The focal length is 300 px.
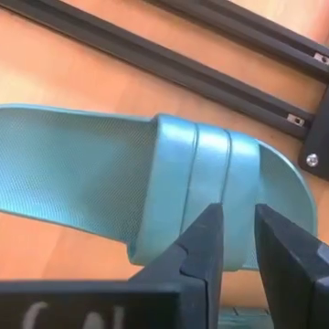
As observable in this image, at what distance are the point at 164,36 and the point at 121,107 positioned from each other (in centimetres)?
6.8

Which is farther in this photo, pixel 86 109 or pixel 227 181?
pixel 86 109

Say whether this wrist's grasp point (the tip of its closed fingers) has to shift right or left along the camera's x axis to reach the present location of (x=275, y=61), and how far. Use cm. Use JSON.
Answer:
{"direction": "right", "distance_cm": 6.5}

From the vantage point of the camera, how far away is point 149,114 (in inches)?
9.97

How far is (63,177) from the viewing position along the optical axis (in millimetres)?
236

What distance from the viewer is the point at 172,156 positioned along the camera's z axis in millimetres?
188

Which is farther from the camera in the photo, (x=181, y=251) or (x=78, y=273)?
(x=78, y=273)

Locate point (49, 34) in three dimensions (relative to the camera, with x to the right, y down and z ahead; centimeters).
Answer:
(-9.2, -10.7, 26.1)

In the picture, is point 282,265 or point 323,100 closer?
point 282,265

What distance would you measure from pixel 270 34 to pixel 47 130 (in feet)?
0.611

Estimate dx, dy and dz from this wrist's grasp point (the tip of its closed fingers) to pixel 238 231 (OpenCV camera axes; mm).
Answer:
(22, 27, 89)

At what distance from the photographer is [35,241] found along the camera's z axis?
0.259 meters

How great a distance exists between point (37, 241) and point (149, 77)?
161 millimetres

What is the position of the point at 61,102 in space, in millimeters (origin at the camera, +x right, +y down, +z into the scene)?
(-82, -50, 259)

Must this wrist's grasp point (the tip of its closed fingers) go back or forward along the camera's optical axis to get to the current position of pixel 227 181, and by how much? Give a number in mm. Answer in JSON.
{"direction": "forward", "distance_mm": 87}

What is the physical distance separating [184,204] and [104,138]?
0.275ft

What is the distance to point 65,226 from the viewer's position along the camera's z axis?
0.234 meters

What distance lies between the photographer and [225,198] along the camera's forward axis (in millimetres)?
192

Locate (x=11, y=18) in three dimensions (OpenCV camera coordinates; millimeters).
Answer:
(-122, -119, 263)

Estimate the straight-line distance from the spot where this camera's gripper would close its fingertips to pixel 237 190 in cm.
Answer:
9.0

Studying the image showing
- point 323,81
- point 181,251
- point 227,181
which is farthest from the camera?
point 323,81

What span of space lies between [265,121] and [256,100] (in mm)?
18

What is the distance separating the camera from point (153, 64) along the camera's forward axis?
241mm

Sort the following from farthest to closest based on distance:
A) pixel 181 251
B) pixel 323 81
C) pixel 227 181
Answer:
pixel 323 81
pixel 227 181
pixel 181 251

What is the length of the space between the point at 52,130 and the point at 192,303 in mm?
220

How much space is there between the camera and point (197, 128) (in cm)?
19.9

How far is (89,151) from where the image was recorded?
0.234m
